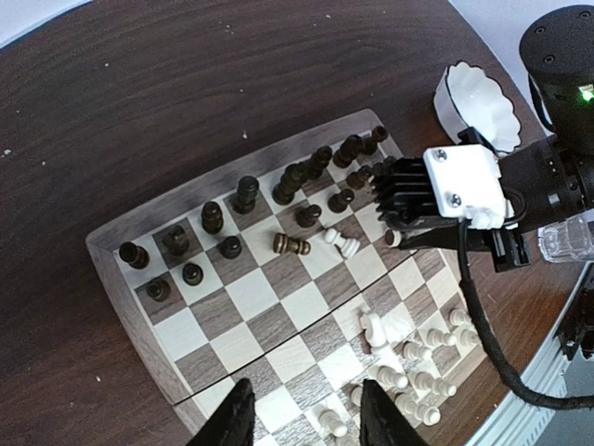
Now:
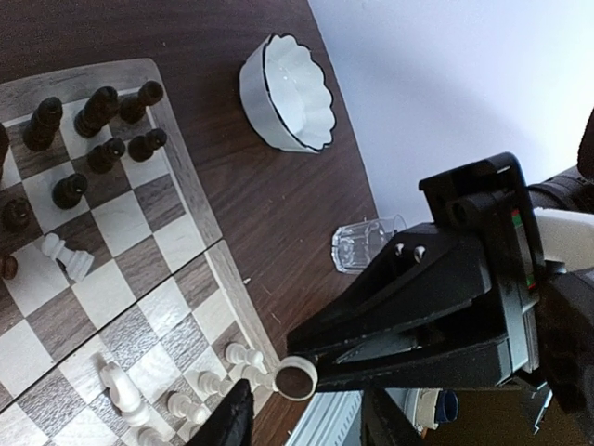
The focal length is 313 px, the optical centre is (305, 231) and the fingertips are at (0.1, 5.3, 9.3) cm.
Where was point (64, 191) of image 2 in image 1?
[338, 201]
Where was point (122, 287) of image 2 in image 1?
[378, 262]
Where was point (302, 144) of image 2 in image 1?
[496, 150]
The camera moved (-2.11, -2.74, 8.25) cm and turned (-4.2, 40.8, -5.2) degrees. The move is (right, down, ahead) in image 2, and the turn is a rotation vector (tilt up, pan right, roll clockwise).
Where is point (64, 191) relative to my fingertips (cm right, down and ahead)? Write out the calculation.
Same point in image 1: (338, 201)
Lens distortion: too large to triangulate
Depth by eye: about 11.8 cm
Right of the camera: about -11.5 cm
Down from the camera: about -1.9 cm
Offset = (right, down, depth) - fingertips = (-11.5, -1.9, 11.8) - (0.1, 5.3, 9.3) = (-11.6, -7.2, 2.5) cm
Between the fingers? no
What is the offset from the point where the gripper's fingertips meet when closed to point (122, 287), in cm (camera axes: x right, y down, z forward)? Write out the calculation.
Same point in image 1: (378, 262)
Lens distortion: too large to triangulate
Depth by eye: about 15.5 cm
Right of the camera: about -10.3 cm
Down from the camera: about 3.2 cm
Offset = (right, down, depth) - fingertips = (-10.3, 3.2, 15.5) - (0.1, 5.3, 9.3) = (-10.4, -2.1, 6.2) cm
Between the fingers? no
